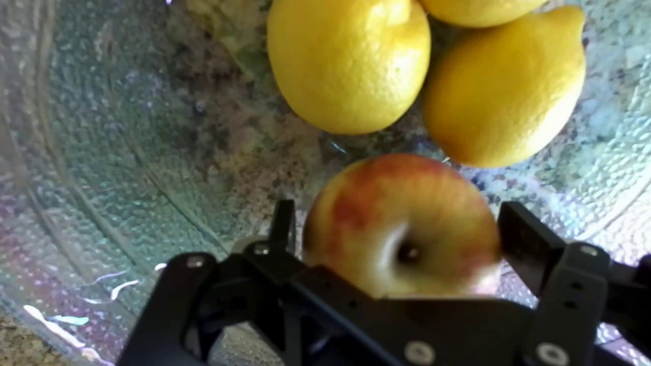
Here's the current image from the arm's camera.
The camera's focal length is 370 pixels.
So how far is the round red-and-yellow apple seen at (402, 203) from the spot at pixel (72, 330)? Approx. 0.125 meters.
What's the depth to the round red-and-yellow apple seen at (402, 203)? Approx. 0.139 meters.
Does the spot at pixel (590, 133) or the spot at pixel (354, 112) sit farther from the camera? The spot at pixel (590, 133).
Is the gap between the camera and the spot at pixel (516, 325) smaller than 0.042 meters? No.
I'd like to know which is nearer the camera: the spot at pixel (505, 190) or the spot at pixel (51, 255). The spot at pixel (51, 255).
